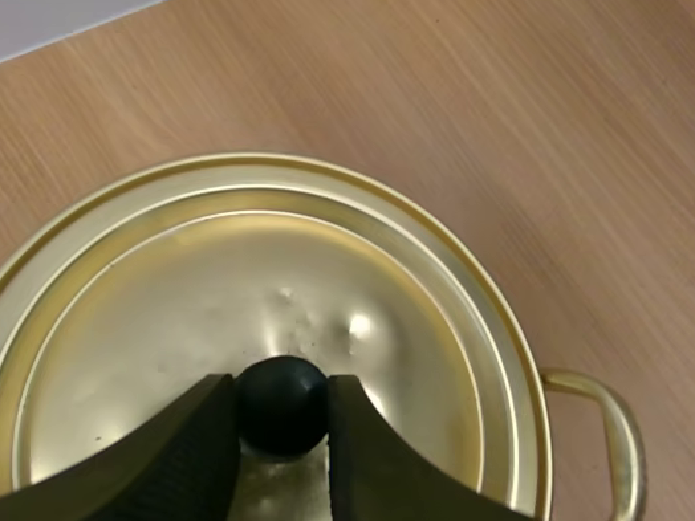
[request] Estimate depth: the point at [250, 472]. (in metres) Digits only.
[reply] 0.135
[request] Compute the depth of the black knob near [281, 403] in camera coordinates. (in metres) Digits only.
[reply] 0.125
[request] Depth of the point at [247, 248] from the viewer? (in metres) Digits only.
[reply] 0.157
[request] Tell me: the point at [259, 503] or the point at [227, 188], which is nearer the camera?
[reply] point at [259, 503]
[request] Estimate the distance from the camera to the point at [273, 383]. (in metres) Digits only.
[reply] 0.127
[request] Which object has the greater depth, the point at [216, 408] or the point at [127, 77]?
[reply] point at [127, 77]
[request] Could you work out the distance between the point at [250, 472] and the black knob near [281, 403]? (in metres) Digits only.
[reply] 0.026
